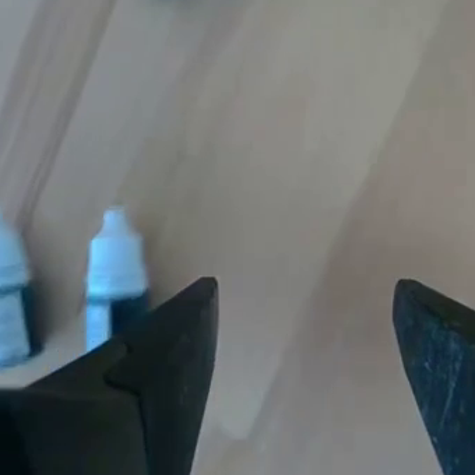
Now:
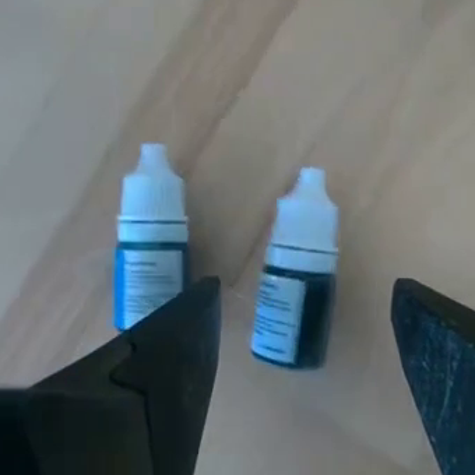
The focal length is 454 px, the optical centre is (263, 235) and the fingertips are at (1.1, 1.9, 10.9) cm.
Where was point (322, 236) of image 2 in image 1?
[127, 265]
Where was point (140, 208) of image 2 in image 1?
out of view
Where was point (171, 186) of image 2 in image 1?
[8, 239]
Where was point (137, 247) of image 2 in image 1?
out of view
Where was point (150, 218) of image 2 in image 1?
out of view
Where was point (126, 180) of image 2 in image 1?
out of view
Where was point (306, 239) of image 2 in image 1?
[114, 269]
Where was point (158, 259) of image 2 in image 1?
[0, 302]
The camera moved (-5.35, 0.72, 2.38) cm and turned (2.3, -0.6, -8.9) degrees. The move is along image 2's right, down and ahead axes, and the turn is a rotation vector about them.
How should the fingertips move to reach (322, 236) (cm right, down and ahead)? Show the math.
Same point in image 1: (127, 265)
Lens distortion: small
With the camera's turn undone = (127, 265) rotated by (-2.3, 0.6, 8.9) degrees = (127, 262)
Shift in x = 127 − 322 = -195 px
Pixels from centre = 127 − 263 = -136 px
Depth = (focal length × move right − pixels from centre × move ahead) ÷ shift = (454 × (-5.35) − (-136) × 2.38) ÷ (-195) = (-2428.9 − (-323.68)) ÷ (-195) = -2105.22 ÷ (-195) = 10.8 cm
Right of the camera = (x − centre x) × depth ÷ focal length = (322 − 263) × 10.8 ÷ 454 = 1.4 cm
Down from the camera = (y − centre y) × depth ÷ focal length = (236 − 235) × 10.8 ÷ 454 = 0.0 cm
From the fingertips = (right, down, depth) − fingertips = (1.4, 0.0, 10.8) − (1.1, 1.9, 10.9) = (0.3, -1.9, -0.1) cm
Between the fingers? maybe
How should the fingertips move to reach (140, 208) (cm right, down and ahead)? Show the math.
Same point in image 1: out of view, so can't triangulate
Depth ≈ 11.1 cm
Right of the camera = (x − centre x) × depth ÷ focal length = (140 − 263) × 11.1 ÷ 454 = -3.0 cm
Down from the camera = (y − centre y) × depth ÷ focal length = (208 − 235) × 11.1 ÷ 454 = -0.7 cm
From the fingertips = (right, down, depth) − fingertips = (-3.0, -0.7, 11.1) − (1.1, 1.9, 10.9) = (-4.1, -2.6, 0.2) cm
Between the fingers? no
